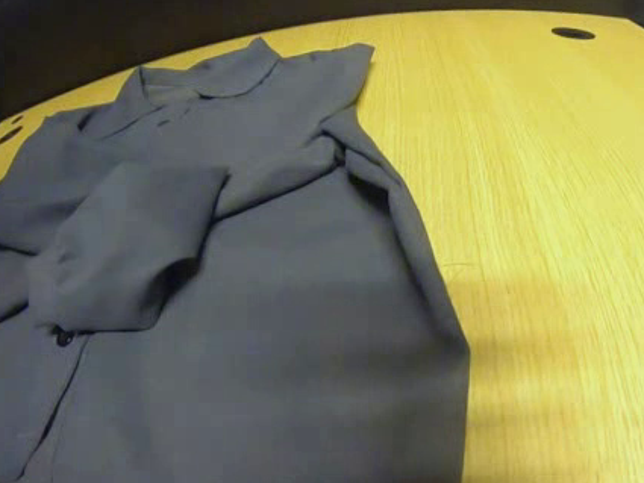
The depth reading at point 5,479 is 18 centimeters.
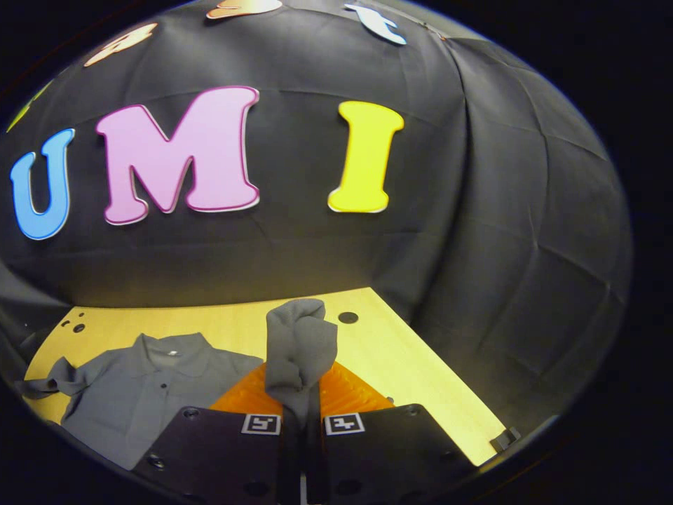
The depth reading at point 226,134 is 33 centimeters.
